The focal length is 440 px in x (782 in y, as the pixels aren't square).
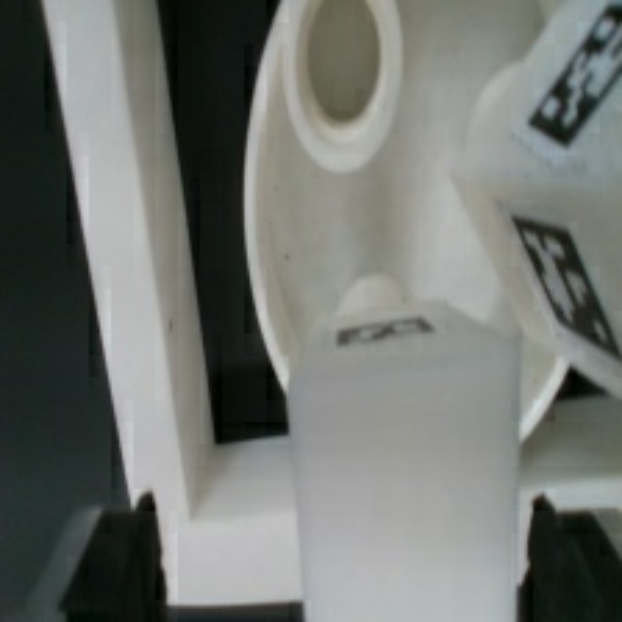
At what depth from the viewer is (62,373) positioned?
17.8 cm

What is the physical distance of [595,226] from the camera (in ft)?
0.25

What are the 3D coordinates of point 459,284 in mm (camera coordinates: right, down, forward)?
(49, -4, 150)

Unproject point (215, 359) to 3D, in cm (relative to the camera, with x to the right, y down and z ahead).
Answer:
(-3.9, 1.2, 17.2)

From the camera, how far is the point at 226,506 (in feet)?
0.51

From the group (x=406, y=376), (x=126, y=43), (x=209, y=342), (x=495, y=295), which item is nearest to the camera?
(x=406, y=376)

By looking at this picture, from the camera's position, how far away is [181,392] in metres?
0.15

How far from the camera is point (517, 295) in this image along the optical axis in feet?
0.40

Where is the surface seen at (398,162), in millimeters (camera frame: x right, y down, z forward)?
(27, -27, 145)

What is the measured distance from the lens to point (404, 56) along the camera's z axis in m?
0.14

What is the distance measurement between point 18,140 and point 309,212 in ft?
0.36

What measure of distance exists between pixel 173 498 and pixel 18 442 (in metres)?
0.09

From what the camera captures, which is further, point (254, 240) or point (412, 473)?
point (254, 240)

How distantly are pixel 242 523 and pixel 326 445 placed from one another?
0.09 metres

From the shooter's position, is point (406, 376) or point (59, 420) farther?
point (59, 420)

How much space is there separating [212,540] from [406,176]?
3.79 inches

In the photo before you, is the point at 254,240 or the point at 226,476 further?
the point at 226,476

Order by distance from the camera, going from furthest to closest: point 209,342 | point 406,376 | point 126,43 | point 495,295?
1. point 209,342
2. point 495,295
3. point 126,43
4. point 406,376

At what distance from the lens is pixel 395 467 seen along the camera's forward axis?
71mm

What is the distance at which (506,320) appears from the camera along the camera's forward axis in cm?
14.9

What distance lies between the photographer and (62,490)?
7.44 inches

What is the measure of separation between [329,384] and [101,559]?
39mm

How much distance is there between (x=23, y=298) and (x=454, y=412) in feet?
0.57
